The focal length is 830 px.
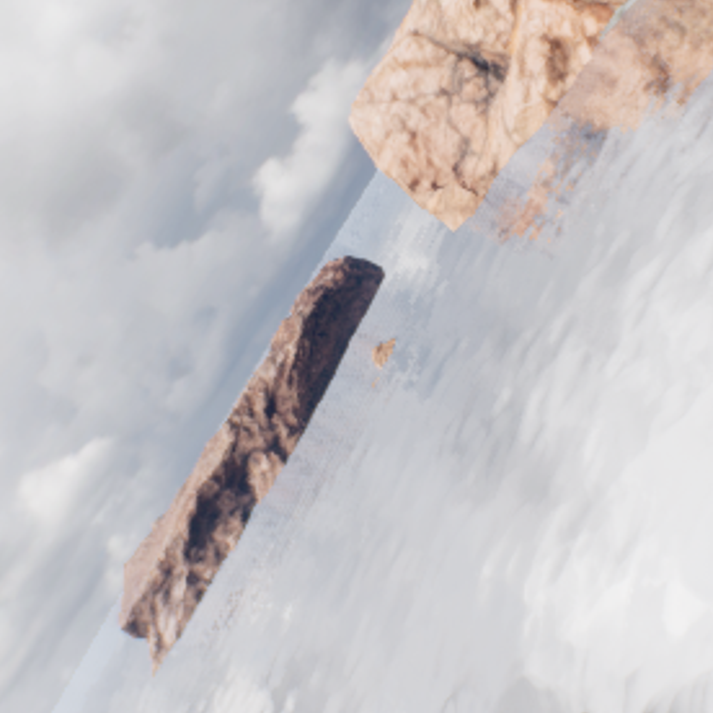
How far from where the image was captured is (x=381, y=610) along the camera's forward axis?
81415mm

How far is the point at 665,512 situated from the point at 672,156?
38.1m

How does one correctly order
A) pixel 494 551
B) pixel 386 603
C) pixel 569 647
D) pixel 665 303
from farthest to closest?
pixel 386 603
pixel 494 551
pixel 665 303
pixel 569 647

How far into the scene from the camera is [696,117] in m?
70.6

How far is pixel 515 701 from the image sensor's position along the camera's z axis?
51827 mm

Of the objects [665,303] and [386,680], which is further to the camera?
[386,680]

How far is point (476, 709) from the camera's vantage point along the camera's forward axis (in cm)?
5573

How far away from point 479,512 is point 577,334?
56.9 ft

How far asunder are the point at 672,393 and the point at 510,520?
18.6m

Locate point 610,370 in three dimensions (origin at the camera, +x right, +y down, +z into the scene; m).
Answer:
(19.46, 0.85, 61.42)

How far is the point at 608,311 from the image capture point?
67352 mm

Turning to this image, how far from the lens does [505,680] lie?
54.0m

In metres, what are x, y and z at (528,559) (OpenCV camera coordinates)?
(12.35, 13.82, 59.13)

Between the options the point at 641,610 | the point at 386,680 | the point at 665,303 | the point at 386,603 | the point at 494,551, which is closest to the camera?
the point at 641,610

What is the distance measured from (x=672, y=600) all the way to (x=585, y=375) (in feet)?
83.4

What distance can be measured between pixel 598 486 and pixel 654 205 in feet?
92.1

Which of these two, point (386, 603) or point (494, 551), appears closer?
point (494, 551)

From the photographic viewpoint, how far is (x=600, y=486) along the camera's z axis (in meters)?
54.6

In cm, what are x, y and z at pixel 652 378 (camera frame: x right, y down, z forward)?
(2033, 131, 5512)

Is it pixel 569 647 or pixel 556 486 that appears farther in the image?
pixel 556 486

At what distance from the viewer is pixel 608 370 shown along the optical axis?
6184 centimetres

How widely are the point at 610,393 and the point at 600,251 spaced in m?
20.9
